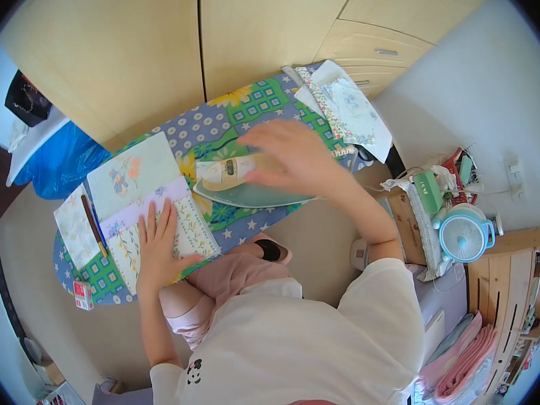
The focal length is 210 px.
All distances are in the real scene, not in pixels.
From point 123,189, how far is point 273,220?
0.31 metres

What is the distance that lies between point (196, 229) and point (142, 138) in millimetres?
226

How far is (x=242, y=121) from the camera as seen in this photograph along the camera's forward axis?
0.41 metres

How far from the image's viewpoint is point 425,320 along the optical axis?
528mm

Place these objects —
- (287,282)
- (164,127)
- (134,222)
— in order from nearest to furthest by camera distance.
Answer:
(134,222)
(164,127)
(287,282)

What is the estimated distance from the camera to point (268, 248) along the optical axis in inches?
29.85

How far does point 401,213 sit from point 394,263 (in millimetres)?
629

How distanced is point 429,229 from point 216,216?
730 mm

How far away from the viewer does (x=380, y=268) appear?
0.27m

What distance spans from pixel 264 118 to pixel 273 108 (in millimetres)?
35

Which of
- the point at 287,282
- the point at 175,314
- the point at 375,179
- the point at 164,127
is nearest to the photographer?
the point at 164,127

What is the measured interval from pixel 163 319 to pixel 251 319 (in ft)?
0.56

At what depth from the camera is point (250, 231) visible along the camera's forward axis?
0.39m

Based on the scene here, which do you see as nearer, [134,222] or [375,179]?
[134,222]

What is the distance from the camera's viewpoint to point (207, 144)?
388 mm

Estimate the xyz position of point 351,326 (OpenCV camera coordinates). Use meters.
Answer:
(0.103, 0.153, 0.210)

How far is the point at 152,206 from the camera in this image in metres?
0.34

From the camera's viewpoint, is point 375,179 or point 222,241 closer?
point 222,241

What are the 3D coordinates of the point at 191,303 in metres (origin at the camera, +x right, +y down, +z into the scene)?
(-0.202, 0.260, 0.465)

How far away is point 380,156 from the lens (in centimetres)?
44.7

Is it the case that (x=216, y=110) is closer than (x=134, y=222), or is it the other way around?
(x=134, y=222)

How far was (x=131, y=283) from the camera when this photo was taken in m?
0.31

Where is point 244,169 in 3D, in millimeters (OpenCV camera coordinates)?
(-35, -47, 289)
